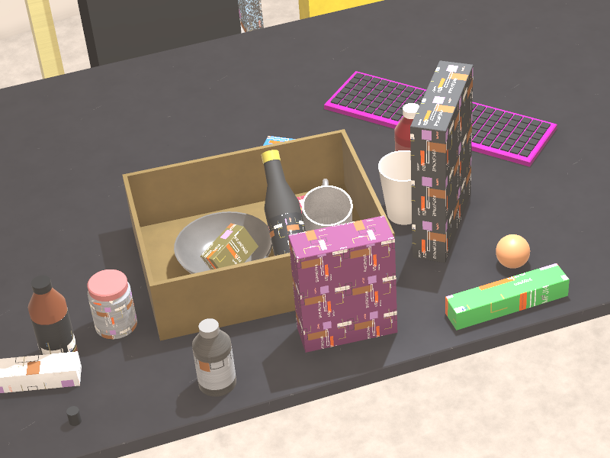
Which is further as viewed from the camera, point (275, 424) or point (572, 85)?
point (275, 424)

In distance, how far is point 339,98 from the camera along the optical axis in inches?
103.12

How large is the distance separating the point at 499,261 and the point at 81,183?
80.3cm

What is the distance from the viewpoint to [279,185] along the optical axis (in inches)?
87.41

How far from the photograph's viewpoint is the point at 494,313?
2.139 metres

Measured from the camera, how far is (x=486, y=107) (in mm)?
2570

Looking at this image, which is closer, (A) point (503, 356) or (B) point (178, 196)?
(B) point (178, 196)

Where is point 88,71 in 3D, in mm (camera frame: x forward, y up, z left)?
(2786, 329, 454)

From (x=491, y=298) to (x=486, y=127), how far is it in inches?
19.36

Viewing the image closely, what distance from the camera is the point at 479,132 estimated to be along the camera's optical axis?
2505mm

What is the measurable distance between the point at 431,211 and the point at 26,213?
75.9 centimetres

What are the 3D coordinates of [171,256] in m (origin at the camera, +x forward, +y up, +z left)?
(2.312, -0.048, 0.232)

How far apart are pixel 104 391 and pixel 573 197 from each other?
2.943 feet

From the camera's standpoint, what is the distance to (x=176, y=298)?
2.112 metres

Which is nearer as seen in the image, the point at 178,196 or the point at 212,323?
the point at 212,323

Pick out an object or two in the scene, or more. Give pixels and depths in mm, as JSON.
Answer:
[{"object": "cap", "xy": [74, 416], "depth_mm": 2017}]

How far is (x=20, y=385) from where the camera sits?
6.841ft

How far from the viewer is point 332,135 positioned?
2.359 m
